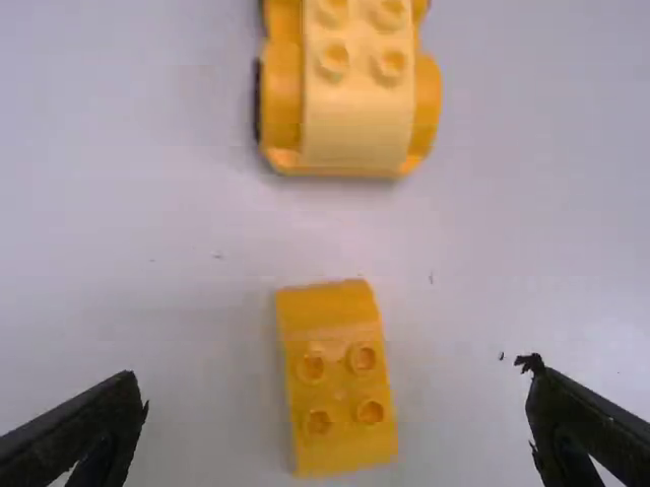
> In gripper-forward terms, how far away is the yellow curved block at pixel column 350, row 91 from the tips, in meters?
0.048 m.
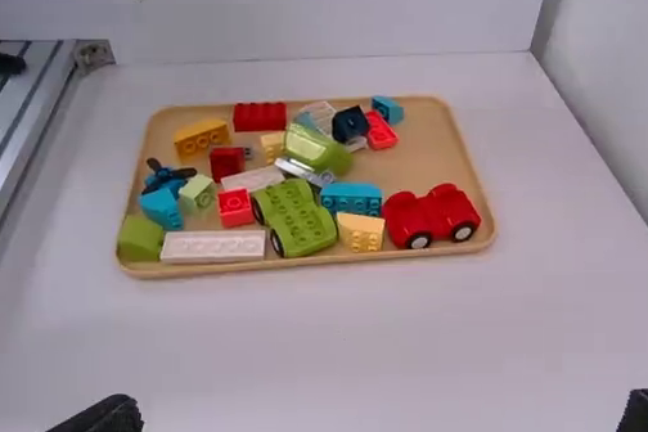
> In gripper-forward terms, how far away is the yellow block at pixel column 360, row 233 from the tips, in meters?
0.367 m.
